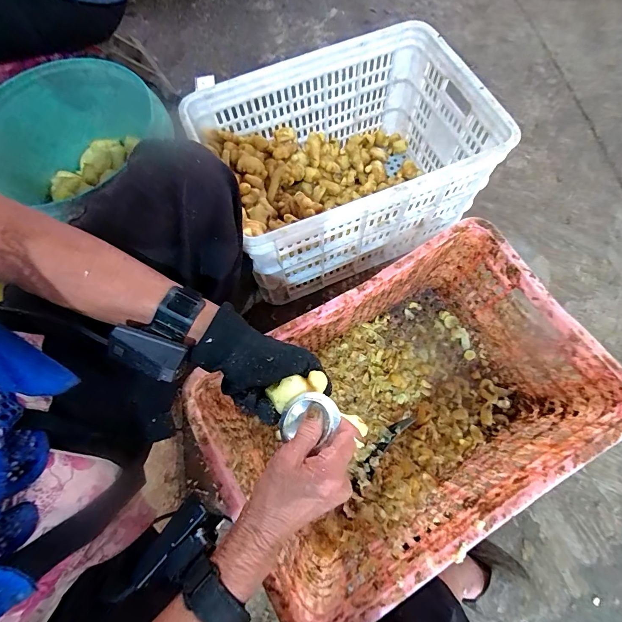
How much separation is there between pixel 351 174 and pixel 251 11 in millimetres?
806

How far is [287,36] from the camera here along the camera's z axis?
1064 mm

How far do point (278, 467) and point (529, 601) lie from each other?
22.58 inches

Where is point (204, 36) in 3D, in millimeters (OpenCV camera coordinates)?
(-350, -906, 1105)

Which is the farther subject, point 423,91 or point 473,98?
point 423,91

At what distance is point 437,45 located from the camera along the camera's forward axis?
2.093 feet

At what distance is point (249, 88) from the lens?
2.138 ft

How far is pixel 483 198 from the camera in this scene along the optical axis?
81.3 centimetres

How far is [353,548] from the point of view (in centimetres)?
54.4

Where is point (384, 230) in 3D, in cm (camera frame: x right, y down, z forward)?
(14.7, -16.2, 66.9)

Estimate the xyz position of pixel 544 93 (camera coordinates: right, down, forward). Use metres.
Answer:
(0.654, -0.609, 0.917)

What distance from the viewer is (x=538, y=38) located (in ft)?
3.162

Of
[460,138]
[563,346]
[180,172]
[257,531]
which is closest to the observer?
[257,531]

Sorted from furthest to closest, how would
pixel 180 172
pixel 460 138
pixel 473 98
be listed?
pixel 460 138 > pixel 473 98 > pixel 180 172

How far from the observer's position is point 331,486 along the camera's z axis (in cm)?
28.8

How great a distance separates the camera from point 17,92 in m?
0.573

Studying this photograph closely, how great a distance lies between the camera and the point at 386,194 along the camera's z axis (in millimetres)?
534

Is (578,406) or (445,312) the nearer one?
(578,406)

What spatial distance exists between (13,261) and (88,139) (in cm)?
49.8

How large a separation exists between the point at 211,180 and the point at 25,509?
343 mm

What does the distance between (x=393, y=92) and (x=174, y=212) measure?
26.53 inches

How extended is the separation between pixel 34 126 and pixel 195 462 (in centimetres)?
68.5

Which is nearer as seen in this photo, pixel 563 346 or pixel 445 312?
pixel 563 346
